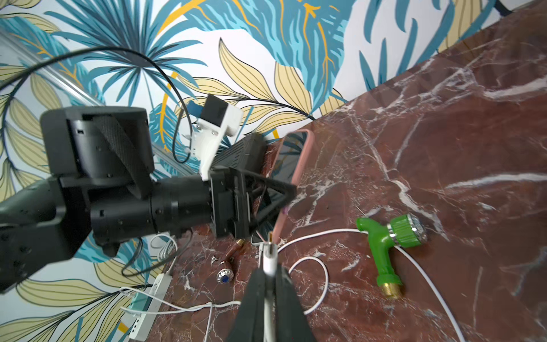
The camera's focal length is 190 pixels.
From where this photo was taken, how far away is the spot at <310, 304>? Reply in plain English.

The scene depth at the spot at <310, 304> is 12.1 inches.

I'd like the distance from the camera to the spot at <412, 234>. Reply in plain English.

Relative to the camera, the spot at <412, 234> sits at a depth of 9.5 inches.

What distance separates the spot at <113, 272> from the camera? Reply in plain English.

The distance between the lens and the spot at <113, 272> is 26.0 inches.

Distance between the spot at <69, 226> and the spot at <113, 272> please
Reply in plain English.

A string stretched from the spot at <69, 226> to the spot at <113, 272> would measure 26.8 inches.

The spot at <327, 197> and the spot at <69, 226>: which is further from the camera? Reply in plain English.

Depth comparison of the spot at <327, 197> and the spot at <69, 226>: the farther is the spot at <327, 197>.

Could you estimate how far the spot at <128, 162> is from the camera? Reply in plain English.

In this image, the depth of the spot at <128, 162> is roughly 6.6 inches.

Report the point-to-point distance between the spot at <128, 162> and the spot at <310, 304>. Reply in plain English.

The distance from the spot at <128, 162> to the spot at <310, 304> is 12.4 inches.

Work out how far the spot at <123, 123> is from the camera's viewpoint. Reply in plain English.

From the lens, the spot at <123, 123> is about 6.4 inches away.

